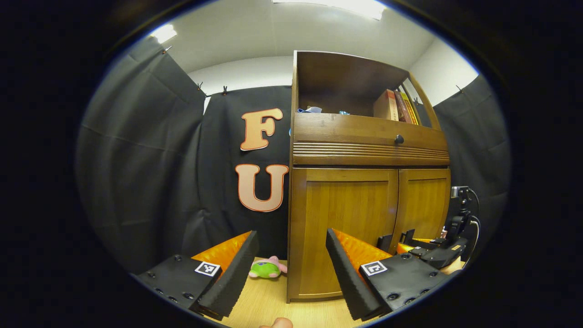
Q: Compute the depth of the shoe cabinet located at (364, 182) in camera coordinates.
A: Approx. 31.6 cm.
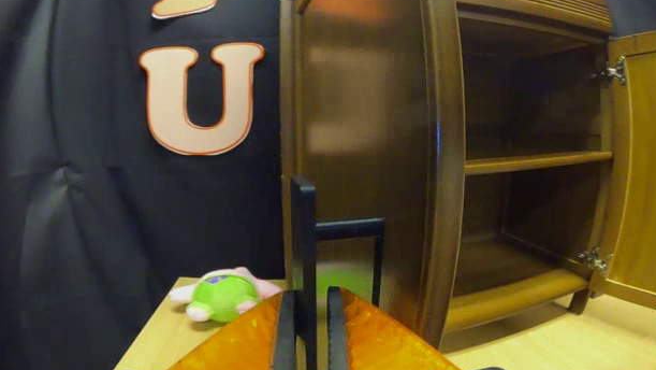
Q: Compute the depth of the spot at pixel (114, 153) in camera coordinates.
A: Approx. 63.1 cm.
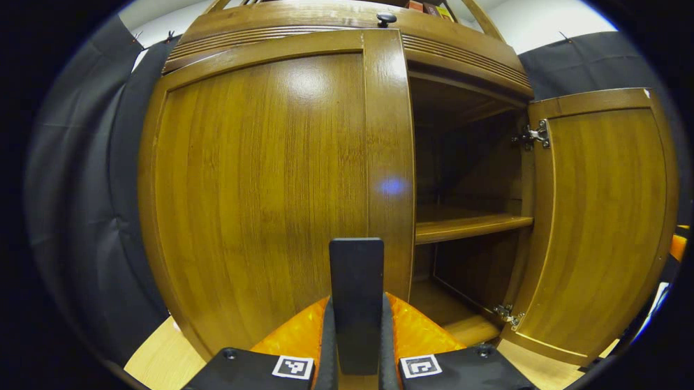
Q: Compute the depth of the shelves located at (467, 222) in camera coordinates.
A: Approx. 29.8 cm.
